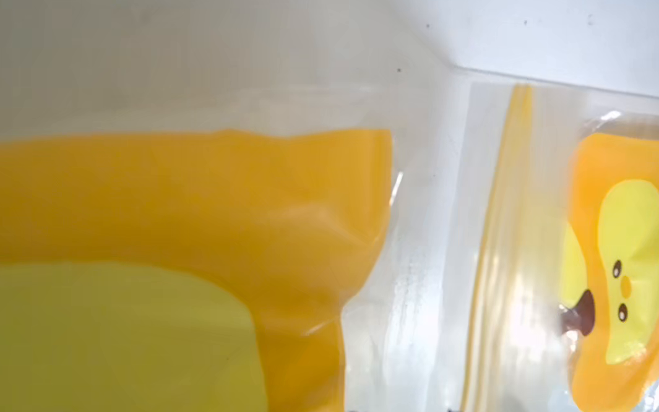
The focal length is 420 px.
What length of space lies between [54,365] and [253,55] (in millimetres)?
78

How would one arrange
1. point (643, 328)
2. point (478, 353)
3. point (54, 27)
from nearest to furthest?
point (54, 27) < point (478, 353) < point (643, 328)

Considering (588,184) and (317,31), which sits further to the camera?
(588,184)

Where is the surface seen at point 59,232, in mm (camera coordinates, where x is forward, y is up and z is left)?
(99, -5, 55)

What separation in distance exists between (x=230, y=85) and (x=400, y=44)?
0.145 feet

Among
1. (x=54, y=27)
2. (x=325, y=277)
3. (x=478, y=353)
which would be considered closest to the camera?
(x=54, y=27)

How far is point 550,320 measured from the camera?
15.2cm

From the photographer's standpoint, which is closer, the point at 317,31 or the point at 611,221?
the point at 317,31

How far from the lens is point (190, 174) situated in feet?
0.341

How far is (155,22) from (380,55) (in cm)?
5.1

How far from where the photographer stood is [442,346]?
0.456 ft

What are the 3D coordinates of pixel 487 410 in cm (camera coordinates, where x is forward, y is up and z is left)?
(15.3, -7.4, -6.2)

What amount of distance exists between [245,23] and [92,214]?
0.168 ft

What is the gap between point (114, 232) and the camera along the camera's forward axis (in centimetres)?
10.2

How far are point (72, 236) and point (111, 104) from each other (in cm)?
2.8

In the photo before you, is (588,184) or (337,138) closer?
(337,138)

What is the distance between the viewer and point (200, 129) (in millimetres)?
102

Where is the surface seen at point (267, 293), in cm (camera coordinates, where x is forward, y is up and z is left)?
(11.7, -2.2, 1.5)

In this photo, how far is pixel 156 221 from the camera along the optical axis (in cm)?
10.4

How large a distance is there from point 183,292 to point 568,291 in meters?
0.136

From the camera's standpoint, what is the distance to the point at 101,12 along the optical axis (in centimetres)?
9.3

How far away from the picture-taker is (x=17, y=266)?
99 mm

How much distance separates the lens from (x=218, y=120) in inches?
4.05
